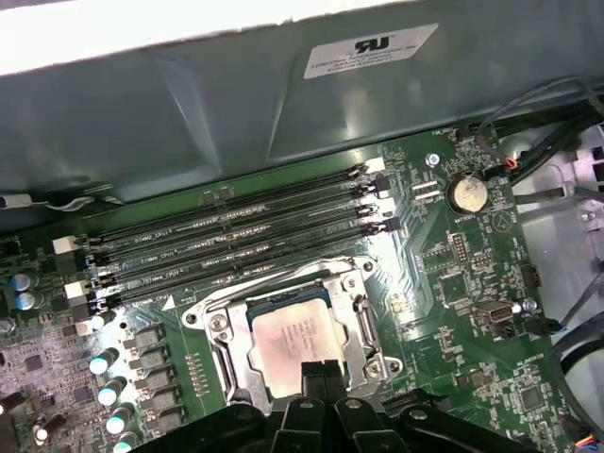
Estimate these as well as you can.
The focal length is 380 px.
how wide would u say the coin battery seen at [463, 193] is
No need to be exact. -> 0.02 m
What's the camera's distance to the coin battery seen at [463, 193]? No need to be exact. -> 0.20 m
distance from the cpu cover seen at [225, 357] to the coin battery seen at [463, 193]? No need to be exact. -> 0.15 m
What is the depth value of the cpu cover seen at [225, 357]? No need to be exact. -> 0.18 m
